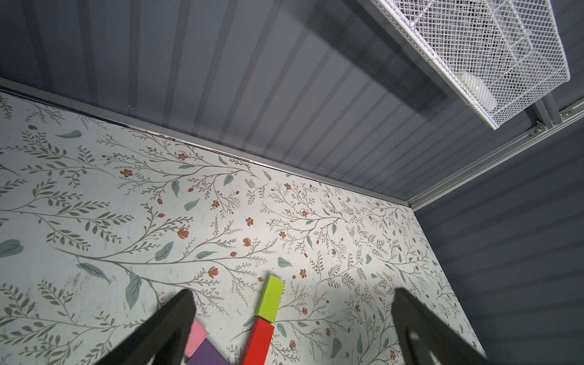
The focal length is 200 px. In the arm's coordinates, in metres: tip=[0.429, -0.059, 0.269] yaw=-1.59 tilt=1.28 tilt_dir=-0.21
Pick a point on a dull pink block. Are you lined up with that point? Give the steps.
Dull pink block: at (197, 336)
Spot straight below the gripper: (185, 352)
Gap right in the image ~ 0.008 m
Gap up in the image ~ 0.014 m
Image right, in the arm's axes = (cos(yaw), sin(yaw)) = (cos(-1.59), sin(-1.59)) = (-0.019, -1.000)
Image up, in the arm's axes = (-sin(yaw), cos(yaw)) = (1.000, -0.019)
Move = gap right * image right + gap up * image up = 0.008 * (-0.019, -1.000) + 0.014 * (1.000, -0.019) = (0.014, -0.008) m
New position = tip + move = (0.429, -0.059) + (0.014, -0.008) = (0.443, -0.067) m
Distance to move = sqrt(0.014**2 + (-0.008)**2) = 0.016 m
Lined up (within 0.02 m)? 0.016 < 0.02, so yes
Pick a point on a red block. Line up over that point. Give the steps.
Red block: at (262, 330)
Spot straight below the gripper: (185, 352)
Gap right in the image ~ 0.096 m
Gap up in the image ~ 0.027 m
Image right, in the arm's axes = (cos(yaw), sin(yaw)) = (cos(-1.59), sin(-1.59)) = (-0.019, -1.000)
Image up, in the arm's axes = (-sin(yaw), cos(yaw)) = (1.000, -0.019)
Move = gap right * image right + gap up * image up = 0.096 * (-0.019, -1.000) + 0.027 * (1.000, -0.019) = (0.025, -0.097) m
New position = tip + move = (0.429, -0.059) + (0.025, -0.097) = (0.454, -0.156) m
Distance to move = sqrt(0.025**2 + (-0.097)**2) = 0.100 m
Already lined up (within 0.02 m)? 0.100 >= 0.02, so no
